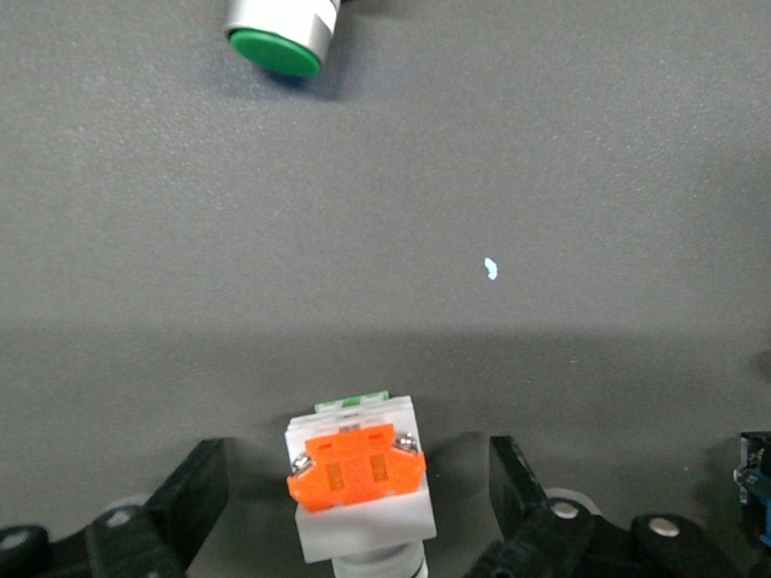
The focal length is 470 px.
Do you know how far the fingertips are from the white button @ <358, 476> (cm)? 4.1 cm
